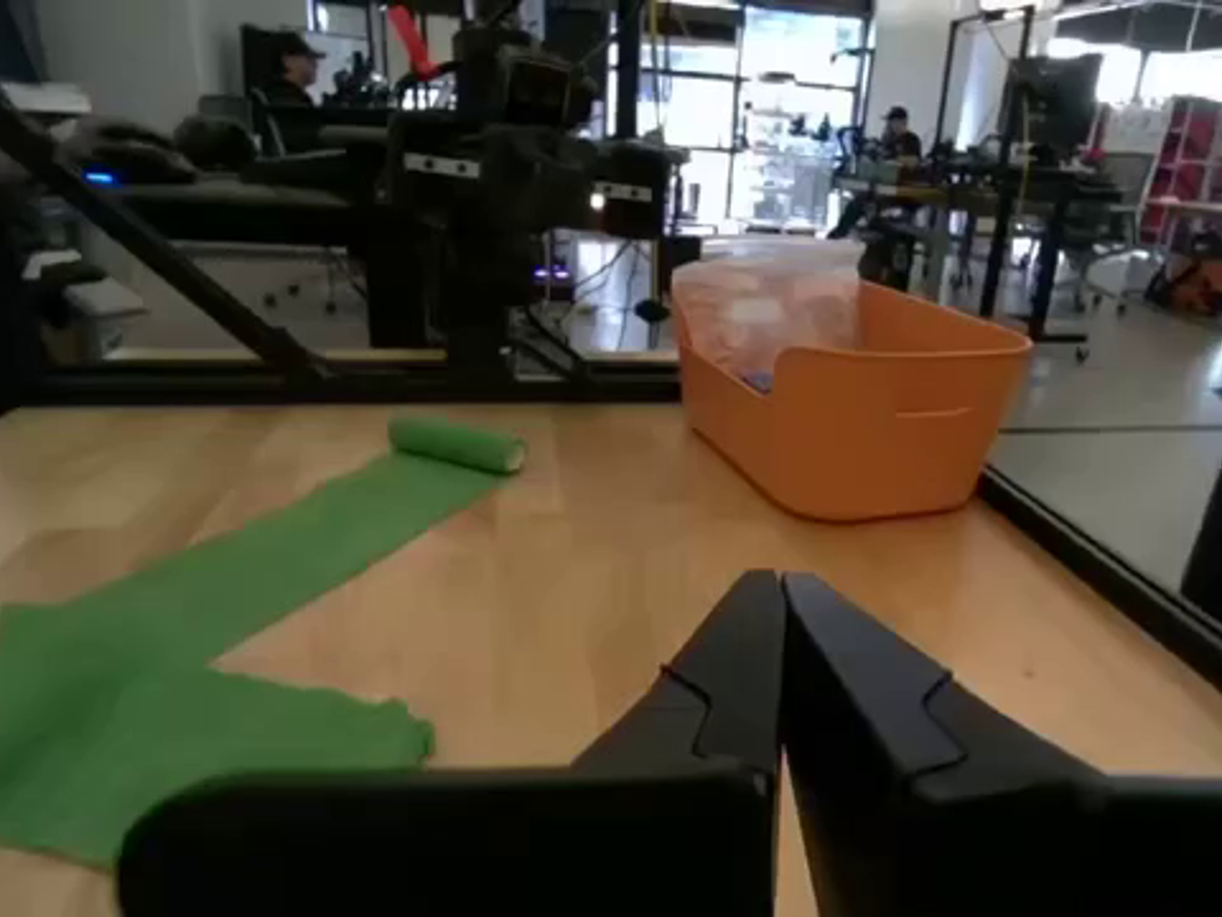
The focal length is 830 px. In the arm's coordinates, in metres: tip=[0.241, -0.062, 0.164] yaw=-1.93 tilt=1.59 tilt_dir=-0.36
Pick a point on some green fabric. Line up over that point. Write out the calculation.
Green fabric: at (108, 722)
Going straight down, the gripper lands: below the picture
Gap right in the picture ≈ -0.235 m
Gap up in the picture ≈ 0.180 m
Picture right, in the arm's axes = (cos(yaw), sin(yaw)) = (cos(-1.93), sin(-1.93)) = (-0.352, -0.936)
Picture up, in the arm's axes = (-sin(yaw), cos(yaw)) = (0.936, -0.352)
Move = gap right · picture right + gap up · picture up = -0.235 · (-0.352, -0.936) + 0.180 · (0.936, -0.352) = (0.251, 0.157) m
Goal = tip + move = (0.241, -0.062) + (0.251, 0.157) = (0.492, 0.095) m
Length of the move = √(0.251² + 0.157²) = 0.296 m
Lined up before moving (within 0.02 m)? 0.296 ≥ 0.02, so no
